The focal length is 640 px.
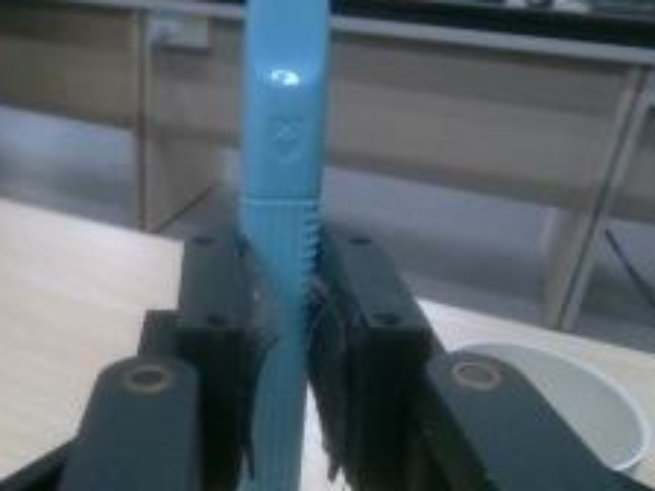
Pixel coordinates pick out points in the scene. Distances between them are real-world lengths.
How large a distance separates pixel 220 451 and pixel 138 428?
1.9cm

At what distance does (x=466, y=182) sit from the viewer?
1.51 m

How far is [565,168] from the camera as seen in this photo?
146.7cm

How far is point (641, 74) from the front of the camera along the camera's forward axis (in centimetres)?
135.7

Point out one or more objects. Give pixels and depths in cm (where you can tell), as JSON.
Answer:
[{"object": "toothbrush", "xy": [285, 89], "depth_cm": 8.9}, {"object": "white cup", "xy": [557, 396]}]

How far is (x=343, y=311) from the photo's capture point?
8.6cm

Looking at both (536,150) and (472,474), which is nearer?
(472,474)

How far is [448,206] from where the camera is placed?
2.17m

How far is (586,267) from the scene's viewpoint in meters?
1.57

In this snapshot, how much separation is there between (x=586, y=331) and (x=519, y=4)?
85.6 cm

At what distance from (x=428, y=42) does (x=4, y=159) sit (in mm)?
1552

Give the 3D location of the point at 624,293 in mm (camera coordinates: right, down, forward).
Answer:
(772, 127, 1840)

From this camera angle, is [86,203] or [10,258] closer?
[10,258]

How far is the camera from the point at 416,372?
8.0 centimetres

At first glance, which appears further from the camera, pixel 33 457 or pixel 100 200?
pixel 100 200

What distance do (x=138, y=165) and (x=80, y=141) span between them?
71.2 cm

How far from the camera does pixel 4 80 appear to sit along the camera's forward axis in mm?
1627

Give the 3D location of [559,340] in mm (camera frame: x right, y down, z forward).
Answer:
(158, 66, 476)
